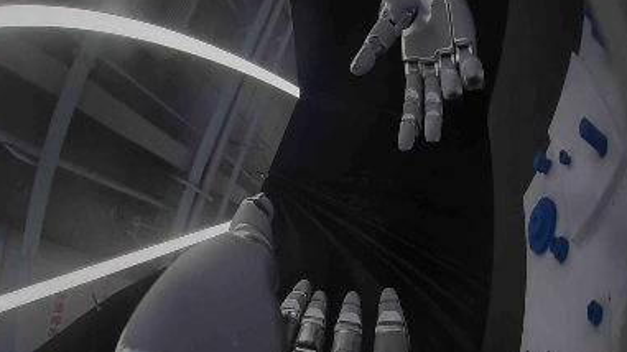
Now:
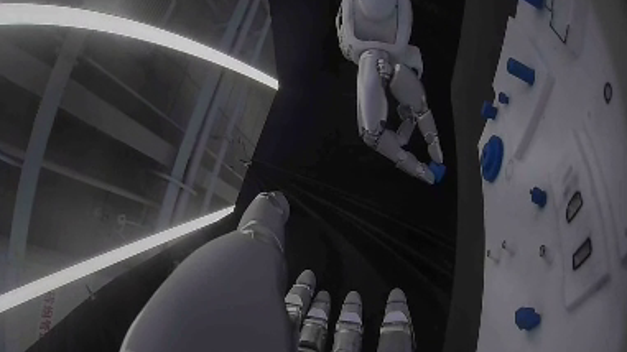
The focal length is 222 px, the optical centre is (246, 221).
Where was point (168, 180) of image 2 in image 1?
[184, 184]
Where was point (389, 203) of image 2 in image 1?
[411, 227]
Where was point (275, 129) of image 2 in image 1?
[294, 140]
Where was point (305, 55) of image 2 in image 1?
[327, 63]
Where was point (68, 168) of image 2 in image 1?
[84, 169]
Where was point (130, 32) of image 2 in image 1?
[147, 35]
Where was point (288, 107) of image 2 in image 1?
[309, 115]
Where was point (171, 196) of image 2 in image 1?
[187, 201]
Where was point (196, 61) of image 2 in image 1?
[216, 65]
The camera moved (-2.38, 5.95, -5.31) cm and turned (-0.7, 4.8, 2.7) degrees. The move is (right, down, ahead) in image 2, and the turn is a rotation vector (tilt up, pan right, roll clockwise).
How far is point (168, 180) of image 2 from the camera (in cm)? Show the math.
Same point in image 1: (184, 184)
Lens distortion: too large to triangulate
Depth ≈ 250.5 cm
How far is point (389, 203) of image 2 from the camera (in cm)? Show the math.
Same point in image 1: (411, 227)
Lens distortion: too large to triangulate
Depth ≈ 111.9 cm
